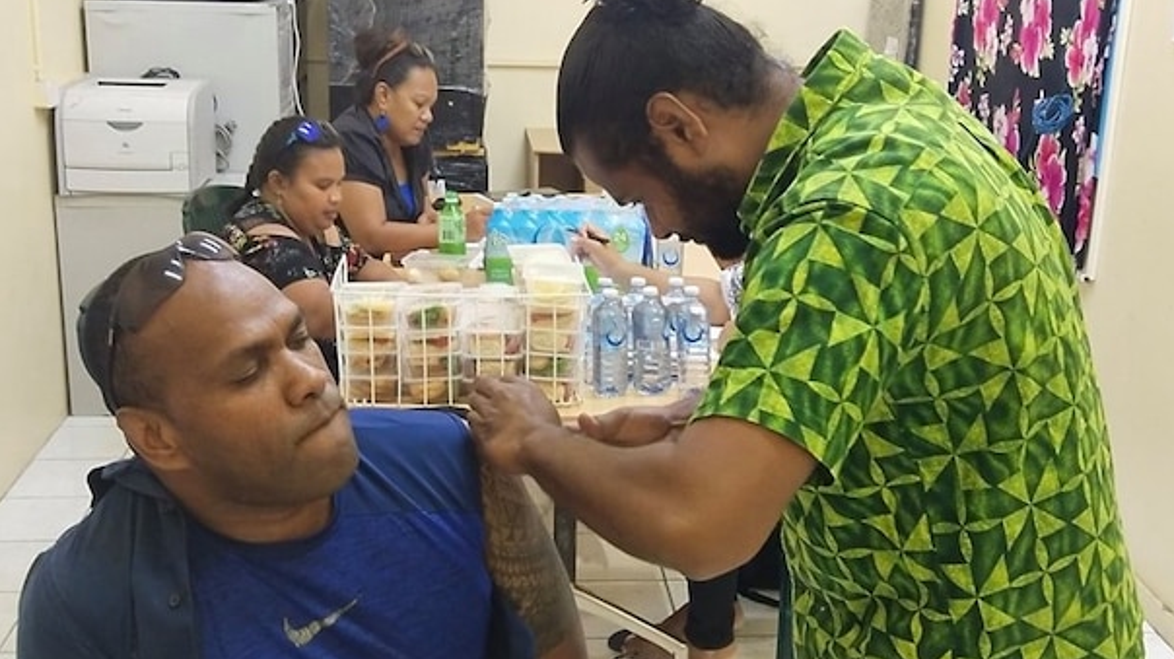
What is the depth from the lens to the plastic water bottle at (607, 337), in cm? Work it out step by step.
Edges: (610, 280), (609, 396)
Actual size parallel to the image plane ≈ 21.9 cm
Size in the image = √((610 - 609)² + (396 - 280)²) = 116 px
Focal length ≈ 1360 px
Depth = focal length × actual size / size in the image = 1360 × 21.9 / 116 = 256.8 cm
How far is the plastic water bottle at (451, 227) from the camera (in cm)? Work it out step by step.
Edges: (449, 191), (453, 255)
Actual size parallel to the image plane ≈ 14.6 cm
Size in the image = √((453 - 449)² + (255 - 191)²) = 64 px
Depth = focal length × actual size / size in the image = 1360 × 14.6 / 64 = 310.2 cm
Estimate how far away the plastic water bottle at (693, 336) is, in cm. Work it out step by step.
Edges: (694, 286), (696, 389)
Actual size parallel to the image plane ≈ 20.0 cm
Size in the image = √((696 - 694)² + (389 - 286)²) = 103 px
Depth = focal length × actual size / size in the image = 1360 × 20.0 / 103 = 264.1 cm
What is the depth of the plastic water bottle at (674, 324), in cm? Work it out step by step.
Edges: (668, 276), (680, 381)
Actual size parallel to the image plane ≈ 20.5 cm
Size in the image = √((680 - 668)² + (381 - 276)²) = 106 px
Depth = focal length × actual size / size in the image = 1360 × 20.5 / 106 = 263.0 cm
